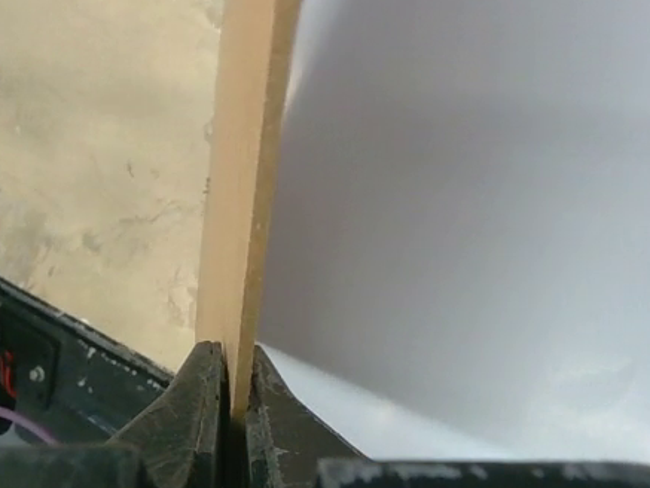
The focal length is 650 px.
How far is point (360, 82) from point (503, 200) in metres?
0.11

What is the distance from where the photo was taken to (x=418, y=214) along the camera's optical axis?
0.38m

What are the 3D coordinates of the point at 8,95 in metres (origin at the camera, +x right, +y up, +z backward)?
(-0.288, 0.135, -0.555)

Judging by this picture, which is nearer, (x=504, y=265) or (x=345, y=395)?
(x=504, y=265)

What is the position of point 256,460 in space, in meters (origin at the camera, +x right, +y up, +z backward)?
(-0.009, -0.026, -0.079)

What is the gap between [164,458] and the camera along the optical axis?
0.08m

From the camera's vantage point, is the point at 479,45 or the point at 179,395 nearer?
the point at 179,395

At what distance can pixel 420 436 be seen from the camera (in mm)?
392

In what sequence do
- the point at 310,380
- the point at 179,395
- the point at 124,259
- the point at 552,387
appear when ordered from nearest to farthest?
the point at 179,395, the point at 552,387, the point at 310,380, the point at 124,259

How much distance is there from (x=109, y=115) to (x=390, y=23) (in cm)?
23.9

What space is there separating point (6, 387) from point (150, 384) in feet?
0.63

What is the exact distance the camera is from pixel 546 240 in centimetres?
35.0

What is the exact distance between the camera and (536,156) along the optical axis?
0.35 m

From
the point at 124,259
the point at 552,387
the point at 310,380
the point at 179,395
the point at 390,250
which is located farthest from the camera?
the point at 124,259

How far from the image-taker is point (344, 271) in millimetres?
408

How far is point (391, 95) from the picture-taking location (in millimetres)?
382

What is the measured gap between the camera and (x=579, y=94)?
33.6 centimetres

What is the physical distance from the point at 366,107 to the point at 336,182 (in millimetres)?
48

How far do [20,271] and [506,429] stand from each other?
1.440 feet

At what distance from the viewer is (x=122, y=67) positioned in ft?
1.58

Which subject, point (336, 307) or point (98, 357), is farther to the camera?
point (98, 357)

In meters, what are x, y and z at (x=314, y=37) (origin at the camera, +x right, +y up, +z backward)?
(-0.007, 0.128, -0.403)

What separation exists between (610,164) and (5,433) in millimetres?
577
